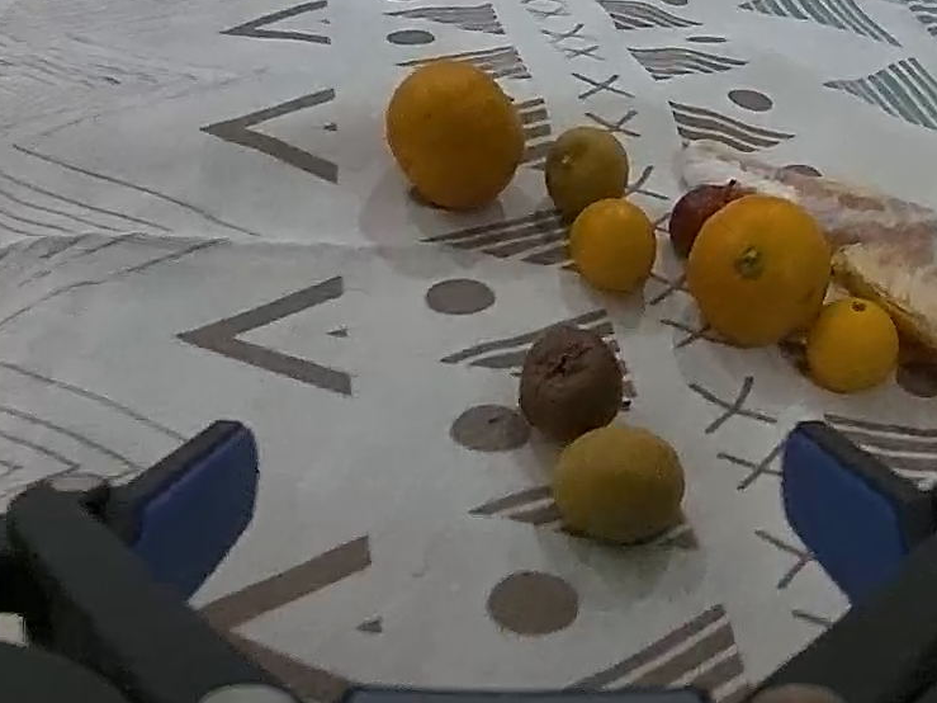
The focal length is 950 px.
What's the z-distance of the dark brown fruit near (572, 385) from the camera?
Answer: Approximately 20.4 cm.
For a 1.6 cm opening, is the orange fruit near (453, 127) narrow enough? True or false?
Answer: False.
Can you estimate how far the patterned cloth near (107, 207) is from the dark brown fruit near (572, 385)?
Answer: Approximately 14.3 cm.
